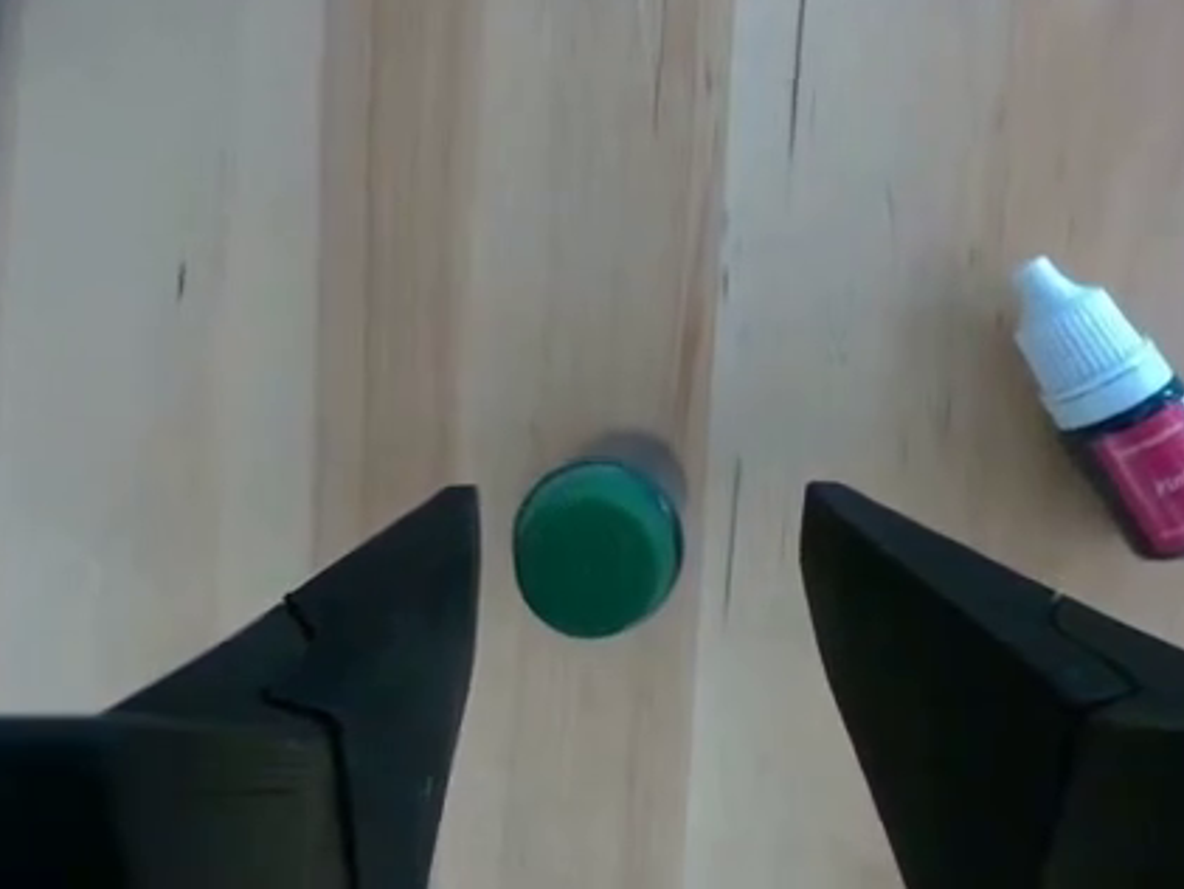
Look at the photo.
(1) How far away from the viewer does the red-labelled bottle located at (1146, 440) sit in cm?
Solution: 12.8
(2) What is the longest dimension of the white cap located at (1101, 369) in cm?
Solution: 2.5
